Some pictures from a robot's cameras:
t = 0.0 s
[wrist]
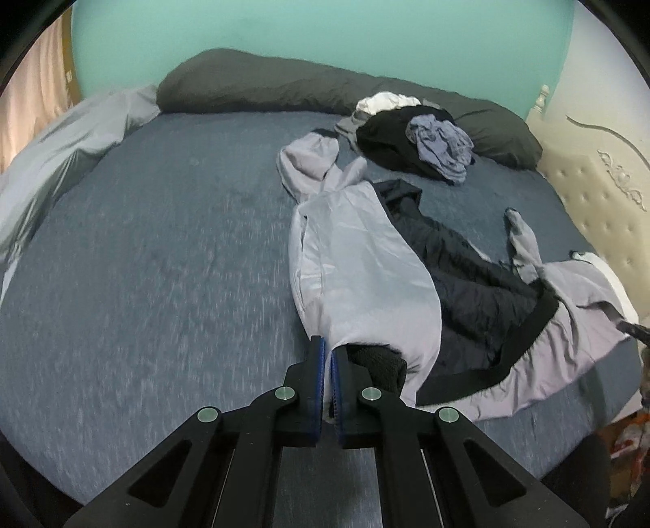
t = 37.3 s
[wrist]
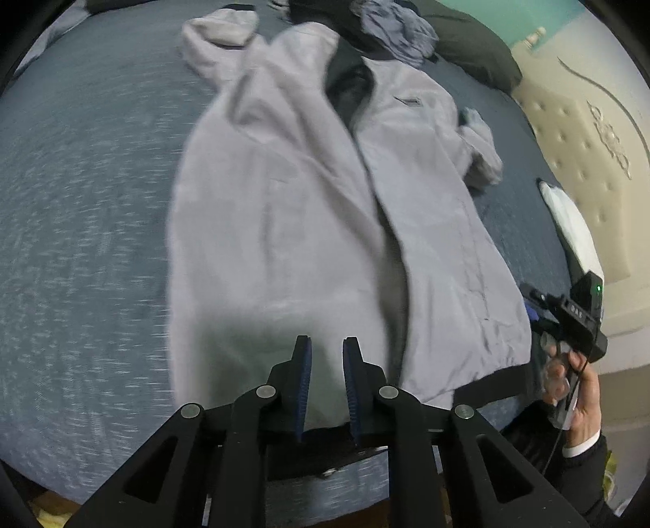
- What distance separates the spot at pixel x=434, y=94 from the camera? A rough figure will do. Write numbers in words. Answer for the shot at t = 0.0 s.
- eighty-nine centimetres
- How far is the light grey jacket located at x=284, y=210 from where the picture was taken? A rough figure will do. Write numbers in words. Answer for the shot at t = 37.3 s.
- twenty-two centimetres
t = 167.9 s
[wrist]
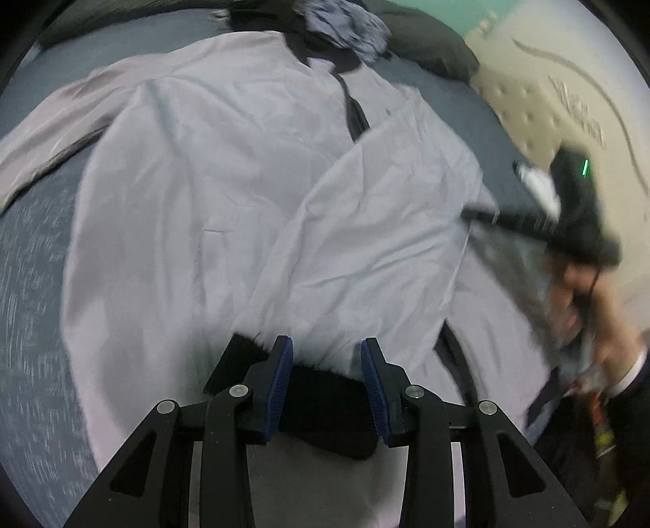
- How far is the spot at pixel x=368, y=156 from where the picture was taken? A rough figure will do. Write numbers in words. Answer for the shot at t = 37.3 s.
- twenty-four centimetres
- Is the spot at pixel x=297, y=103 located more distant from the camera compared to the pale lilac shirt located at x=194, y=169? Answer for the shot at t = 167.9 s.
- yes
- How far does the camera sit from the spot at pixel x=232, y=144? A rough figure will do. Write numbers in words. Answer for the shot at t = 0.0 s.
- sixty-two centimetres
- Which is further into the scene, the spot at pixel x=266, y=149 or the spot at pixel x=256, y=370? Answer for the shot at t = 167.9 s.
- the spot at pixel x=266, y=149
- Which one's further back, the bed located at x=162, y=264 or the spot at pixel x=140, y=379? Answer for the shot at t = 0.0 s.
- the bed located at x=162, y=264
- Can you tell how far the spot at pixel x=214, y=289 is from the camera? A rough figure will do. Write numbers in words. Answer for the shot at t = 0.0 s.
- thirty-four centimetres
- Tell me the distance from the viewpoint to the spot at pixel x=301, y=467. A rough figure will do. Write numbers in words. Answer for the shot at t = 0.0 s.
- twenty-two centimetres
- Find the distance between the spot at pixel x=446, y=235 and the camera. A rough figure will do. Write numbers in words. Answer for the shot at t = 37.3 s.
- twenty-five centimetres
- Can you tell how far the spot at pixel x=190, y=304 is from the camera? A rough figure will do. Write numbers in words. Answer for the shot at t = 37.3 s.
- fifteen centimetres
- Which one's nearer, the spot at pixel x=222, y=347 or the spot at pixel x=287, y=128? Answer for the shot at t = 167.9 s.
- the spot at pixel x=222, y=347
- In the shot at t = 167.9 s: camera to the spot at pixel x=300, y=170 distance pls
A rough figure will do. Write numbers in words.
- twenty-one centimetres
